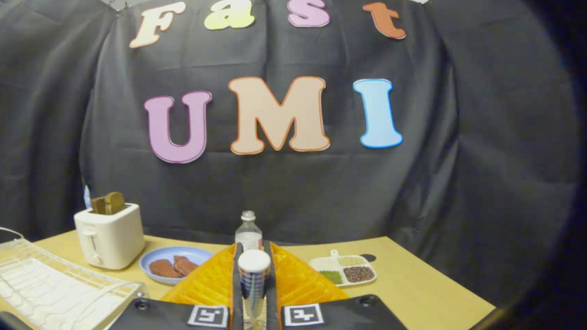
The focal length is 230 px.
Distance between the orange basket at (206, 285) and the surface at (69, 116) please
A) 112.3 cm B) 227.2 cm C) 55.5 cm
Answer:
A
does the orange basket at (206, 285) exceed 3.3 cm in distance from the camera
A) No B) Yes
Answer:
B
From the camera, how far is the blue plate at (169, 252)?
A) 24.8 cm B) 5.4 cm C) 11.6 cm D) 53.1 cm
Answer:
D
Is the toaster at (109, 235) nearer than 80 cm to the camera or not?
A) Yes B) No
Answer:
A
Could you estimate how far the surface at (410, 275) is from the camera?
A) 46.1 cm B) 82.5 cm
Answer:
A
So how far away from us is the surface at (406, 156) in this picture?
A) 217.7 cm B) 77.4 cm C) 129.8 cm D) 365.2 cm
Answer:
B
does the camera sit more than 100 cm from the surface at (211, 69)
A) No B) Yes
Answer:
A
